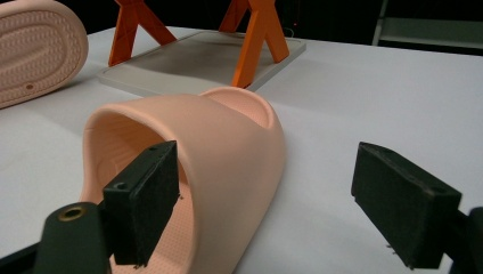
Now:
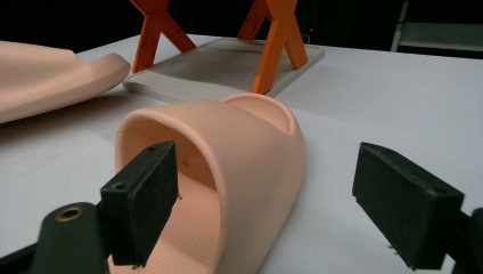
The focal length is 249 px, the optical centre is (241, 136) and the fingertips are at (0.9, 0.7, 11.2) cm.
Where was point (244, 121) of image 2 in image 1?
[220, 116]
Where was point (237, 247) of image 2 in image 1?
[213, 245]
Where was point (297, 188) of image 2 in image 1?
[276, 183]
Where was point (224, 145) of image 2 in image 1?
[199, 141]
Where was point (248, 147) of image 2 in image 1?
[224, 142]
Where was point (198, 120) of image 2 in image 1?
[171, 115]
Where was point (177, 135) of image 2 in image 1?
[147, 131]
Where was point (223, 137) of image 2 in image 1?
[198, 133]
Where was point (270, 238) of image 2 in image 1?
[249, 233]
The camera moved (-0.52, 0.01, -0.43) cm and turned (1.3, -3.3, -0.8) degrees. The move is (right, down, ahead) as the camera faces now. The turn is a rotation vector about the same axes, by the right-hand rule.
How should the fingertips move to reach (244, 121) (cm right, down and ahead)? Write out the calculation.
In image 1: (220, 116)
Lens distortion: small
With the camera's turn undone = (220, 116) rotated by (-1.3, 3.3, 0.8) degrees = (235, 122)
Disparity in x = 235 - 244 = -9 px, too small to triangulate
Estimated depth ≈ 15.1 cm
Right of the camera = (x - centre x) × depth / focal length = (244 - 241) × 15.1 / 249 = 0.2 cm
Down from the camera = (y - centre y) × depth / focal length = (121 - 136) × 15.1 / 249 = -0.9 cm
From the fingertips = (right, down, depth) - fingertips = (0.2, -0.9, 15.1) - (0.9, 0.7, 11.2) = (-0.7, -1.6, 3.9) cm
Would the fingertips close on that exact spot? no
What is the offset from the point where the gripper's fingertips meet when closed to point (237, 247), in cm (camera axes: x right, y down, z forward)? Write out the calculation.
In image 1: (213, 245)
Lens distortion: small
With the camera's turn undone = (213, 245) rotated by (-1.3, 3.3, 0.8) degrees = (226, 251)
Disparity in x = 226 - 237 = -11 px
Pixels from centre = 226 - 241 = -15 px
Depth = (focal length × move right - pixels from centre × move ahead) / disparity = (249 × (-0.52) - (-15) × (-0.43)) / (-11) = (-129.48 - 6.45) / (-11) = -135.93 / (-11) = 12.4 cm
Right of the camera = (x - centre x) × depth / focal length = (237 - 241) × 12.4 / 249 = -0.2 cm
Down from the camera = (y - centre y) × depth / focal length = (247 - 136) × 12.4 / 249 = 5.5 cm
From the fingertips = (right, down, depth) - fingertips = (-0.2, 5.5, 12.4) - (0.9, 0.7, 11.2) = (-1.1, 4.8, 1.2) cm
Would the fingertips close on that exact spot? no
